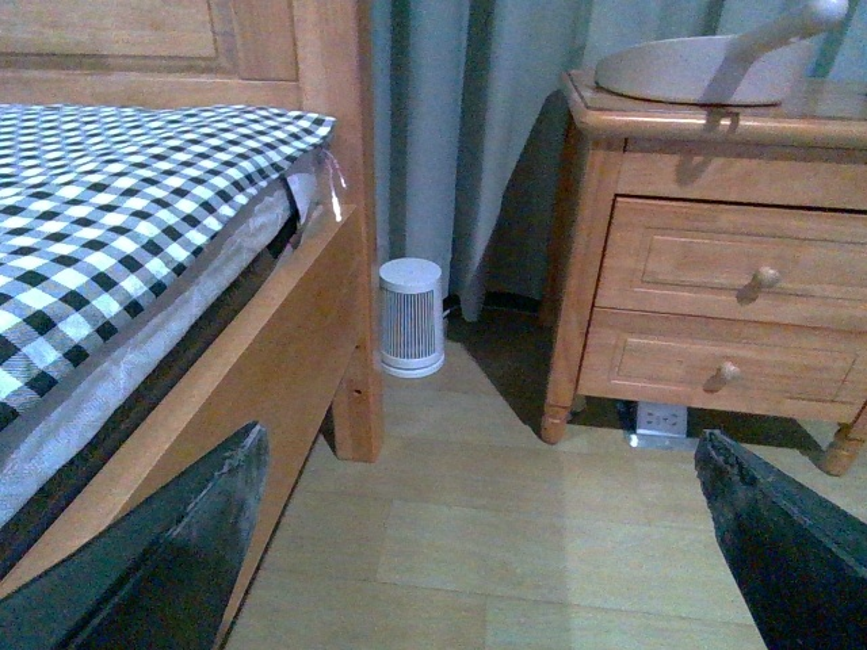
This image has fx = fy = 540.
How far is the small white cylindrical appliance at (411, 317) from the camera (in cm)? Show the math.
Actual span ≈ 21.6 cm
Edge pixels: (411, 257), (411, 377)
Span in pixels = 377 - 257 = 120 px
Depth = focal length * actual span / span in pixels = 540 * 21.6 / 120 = 97.2 cm
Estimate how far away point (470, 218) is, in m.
1.026
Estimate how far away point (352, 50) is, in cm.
49.8
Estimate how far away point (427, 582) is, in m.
0.658
